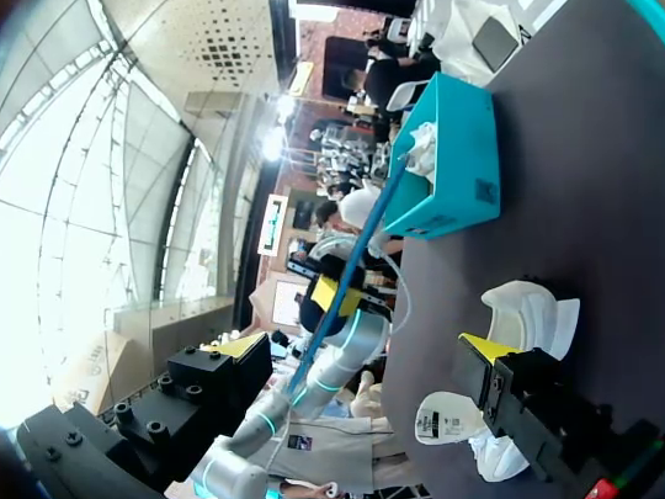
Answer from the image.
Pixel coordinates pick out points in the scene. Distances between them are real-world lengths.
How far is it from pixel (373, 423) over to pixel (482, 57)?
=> 6.4 feet
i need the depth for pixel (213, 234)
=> 21.3 feet
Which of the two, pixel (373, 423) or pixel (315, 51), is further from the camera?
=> Pixel (315, 51)
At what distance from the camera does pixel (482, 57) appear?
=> 3.3 feet
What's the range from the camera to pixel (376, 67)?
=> 5.2 feet
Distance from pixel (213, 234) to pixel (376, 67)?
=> 20.0 feet
